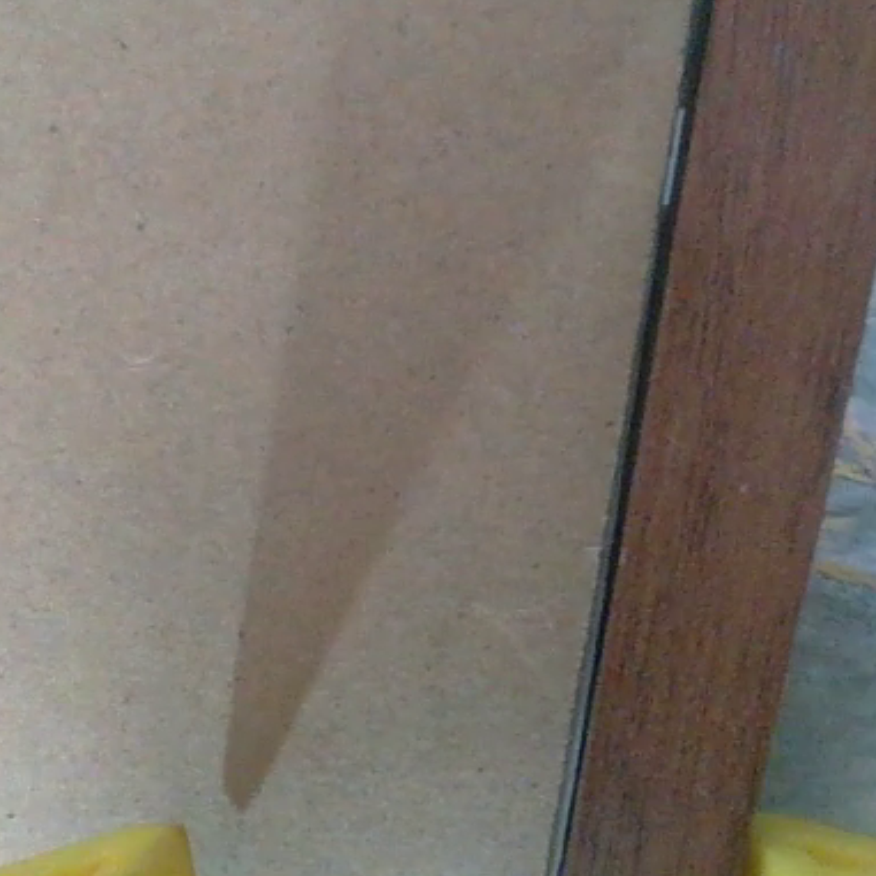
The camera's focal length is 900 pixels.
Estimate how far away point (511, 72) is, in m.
0.083
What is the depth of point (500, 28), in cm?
8.2
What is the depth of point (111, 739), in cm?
10.5
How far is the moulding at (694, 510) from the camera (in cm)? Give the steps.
Physical span ~ 1.7 cm
Edge pixels: (618, 494), (818, 538)
Span in pixels = sqrt((818 - 618)**2 + (538 - 494)**2) = 205 px
Depth = focal length * physical span / span in pixels = 900 * 1.7 / 205 = 7.5 cm
